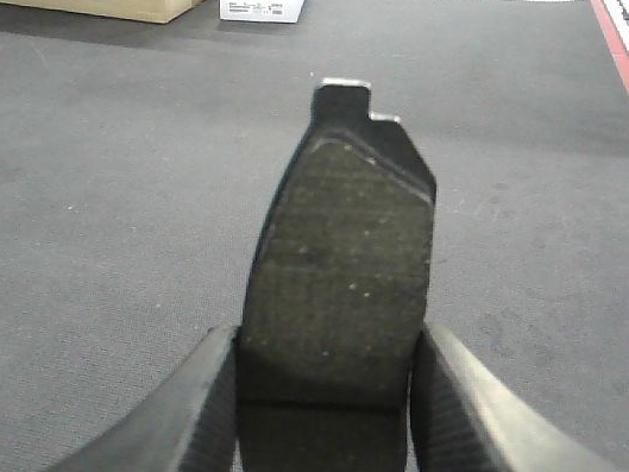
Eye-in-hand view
Query: Which is at less depth: the surface at x=200, y=55 or the surface at x=368, y=108? Answer in JSON.
Result: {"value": "surface at x=368, y=108"}
Query: Which is at less depth: the surface at x=557, y=111 or the surface at x=482, y=238? Answer in JSON.
Result: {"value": "surface at x=482, y=238"}
Query: Which is at less depth: the surface at x=357, y=353 or the surface at x=458, y=394? Answer in JSON.
Result: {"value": "surface at x=458, y=394"}
Query: How far back from the lens is the surface at x=587, y=377? I need it in mm. Answer in JSON.
Result: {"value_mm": 433}
Query: Distance between the surface at x=200, y=55 and the surface at x=482, y=238 please
I need it in mm. Answer in JSON.
Result: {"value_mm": 572}
